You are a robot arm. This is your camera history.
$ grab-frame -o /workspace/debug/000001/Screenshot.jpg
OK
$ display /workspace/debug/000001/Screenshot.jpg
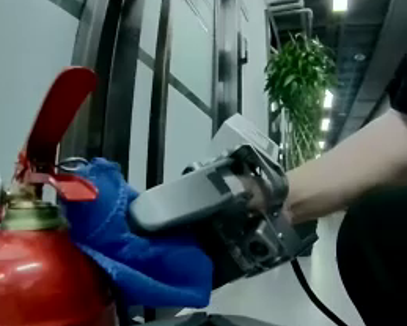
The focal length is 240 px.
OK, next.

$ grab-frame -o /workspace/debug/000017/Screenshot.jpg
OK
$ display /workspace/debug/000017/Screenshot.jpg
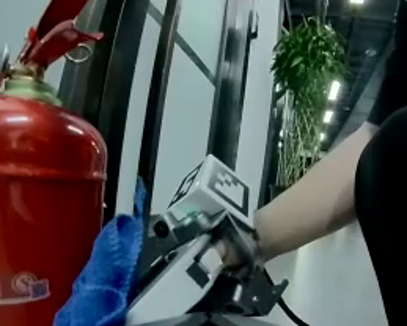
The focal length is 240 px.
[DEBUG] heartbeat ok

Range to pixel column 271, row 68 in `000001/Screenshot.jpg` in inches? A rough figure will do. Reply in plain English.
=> Roughly 78 inches.
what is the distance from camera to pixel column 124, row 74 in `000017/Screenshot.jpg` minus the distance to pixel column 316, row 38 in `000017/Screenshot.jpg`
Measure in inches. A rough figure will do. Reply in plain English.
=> Close to -44 inches.
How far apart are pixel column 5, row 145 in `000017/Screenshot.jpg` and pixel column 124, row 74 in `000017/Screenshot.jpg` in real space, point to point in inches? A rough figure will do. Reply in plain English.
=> I get 21 inches.
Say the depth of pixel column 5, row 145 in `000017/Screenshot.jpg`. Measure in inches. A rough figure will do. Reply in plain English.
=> Roughly 4 inches.
